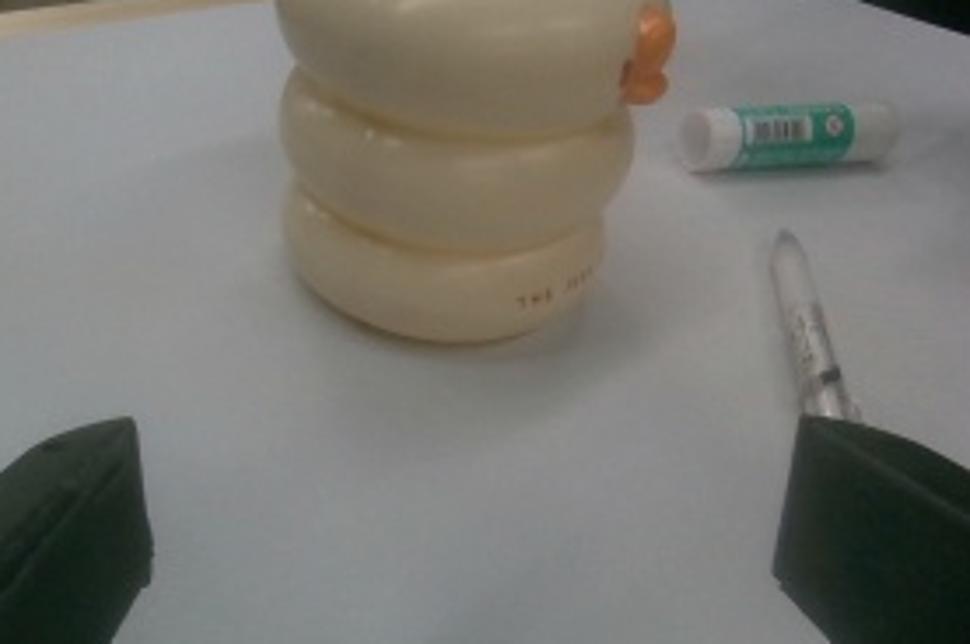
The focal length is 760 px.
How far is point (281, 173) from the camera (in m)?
0.297
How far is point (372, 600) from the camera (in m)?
0.168
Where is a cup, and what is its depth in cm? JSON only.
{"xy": [453, 166], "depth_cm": 18.6}
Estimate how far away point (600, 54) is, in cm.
17.1
